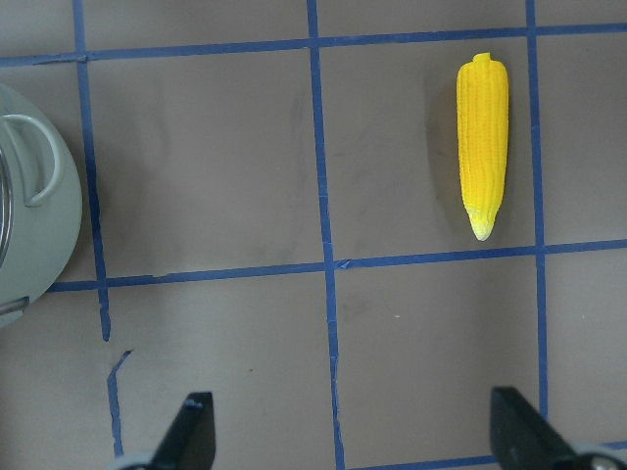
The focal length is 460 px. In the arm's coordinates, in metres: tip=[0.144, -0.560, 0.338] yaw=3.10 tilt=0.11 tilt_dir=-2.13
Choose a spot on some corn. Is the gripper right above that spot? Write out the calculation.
Corn: at (482, 78)
Spot straight below the gripper: (313, 287)
Offset right in the image ≈ 0.169 m
Offset up in the image ≈ 0.206 m
Image right, in the arm's axes = (cos(yaw), sin(yaw)) = (cos(3.10), sin(3.10)) = (-0.999, 0.042)
Image up, in the arm's axes = (-sin(yaw), cos(yaw)) = (-0.042, -0.999)
Move = offset right × image right + offset up × image up = 0.169 × (-0.999, 0.042) + 0.206 × (-0.042, -0.999) = (-0.177, -0.199) m
New position = tip + move = (0.144, -0.560) + (-0.177, -0.199) = (-0.033, -0.759) m
Length of the move = √((-0.177)² + (-0.199)²) = 0.266 m
Lined up (within 0.02 m)? 0.266 ≥ 0.02, so no
